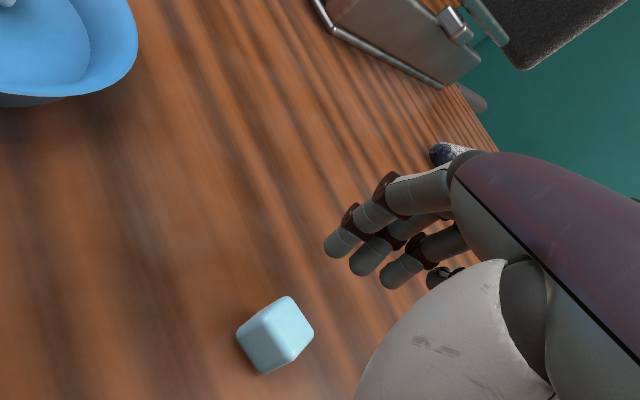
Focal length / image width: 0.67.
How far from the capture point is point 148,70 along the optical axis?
0.828ft

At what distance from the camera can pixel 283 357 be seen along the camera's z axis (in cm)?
18.4

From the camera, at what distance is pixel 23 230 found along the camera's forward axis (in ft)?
0.510

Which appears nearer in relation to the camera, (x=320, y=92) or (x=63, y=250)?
(x=63, y=250)

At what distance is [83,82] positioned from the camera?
18.0 cm

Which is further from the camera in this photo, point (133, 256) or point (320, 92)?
point (320, 92)

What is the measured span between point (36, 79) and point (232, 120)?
11.7 centimetres

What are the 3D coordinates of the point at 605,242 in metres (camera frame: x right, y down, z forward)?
(0.046, 0.007, 0.070)

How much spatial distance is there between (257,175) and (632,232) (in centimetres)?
22.5

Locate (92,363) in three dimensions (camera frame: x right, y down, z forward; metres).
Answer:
(-0.078, 0.056, 0.149)

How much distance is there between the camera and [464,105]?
0.988m

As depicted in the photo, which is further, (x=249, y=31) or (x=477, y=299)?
(x=249, y=31)

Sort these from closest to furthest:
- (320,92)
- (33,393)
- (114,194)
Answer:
1. (33,393)
2. (114,194)
3. (320,92)

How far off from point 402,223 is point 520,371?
0.439 ft

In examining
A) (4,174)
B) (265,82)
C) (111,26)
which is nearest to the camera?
(4,174)

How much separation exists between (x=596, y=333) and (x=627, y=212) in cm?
2.6

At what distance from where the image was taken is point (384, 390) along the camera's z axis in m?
0.087

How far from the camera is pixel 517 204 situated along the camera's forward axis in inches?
3.58

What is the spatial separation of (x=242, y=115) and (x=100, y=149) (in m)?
0.116

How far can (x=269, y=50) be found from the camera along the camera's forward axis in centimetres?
38.7

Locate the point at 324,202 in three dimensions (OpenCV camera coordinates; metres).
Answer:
(0.003, 0.002, 0.316)

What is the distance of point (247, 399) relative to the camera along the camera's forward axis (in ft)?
0.605

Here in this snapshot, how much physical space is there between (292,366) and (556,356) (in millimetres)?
163
